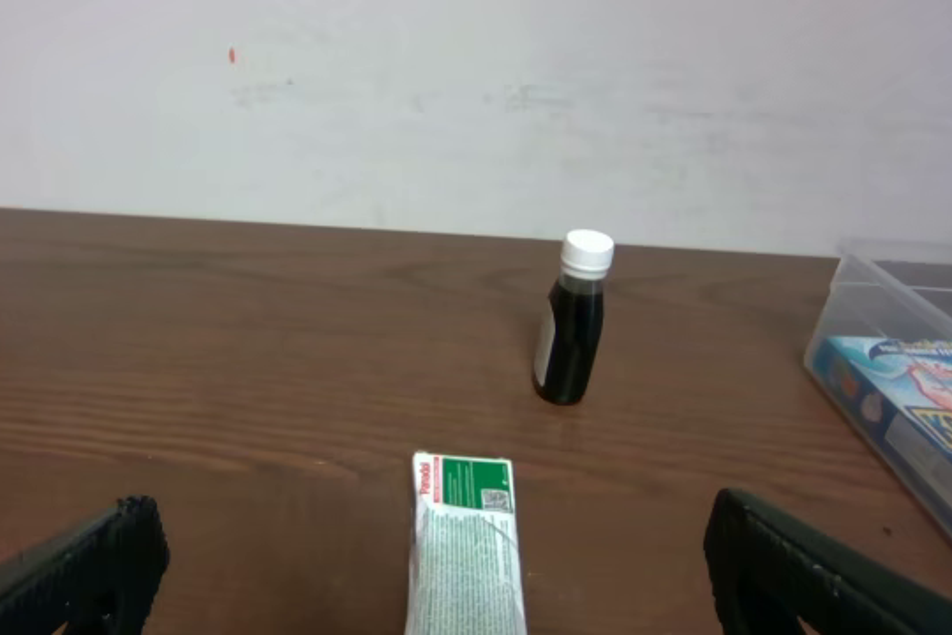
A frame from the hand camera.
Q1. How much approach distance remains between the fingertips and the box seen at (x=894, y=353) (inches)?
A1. 9.9 in

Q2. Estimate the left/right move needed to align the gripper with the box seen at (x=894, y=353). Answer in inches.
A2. right by 12.1 in

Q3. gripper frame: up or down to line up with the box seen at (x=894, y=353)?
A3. down

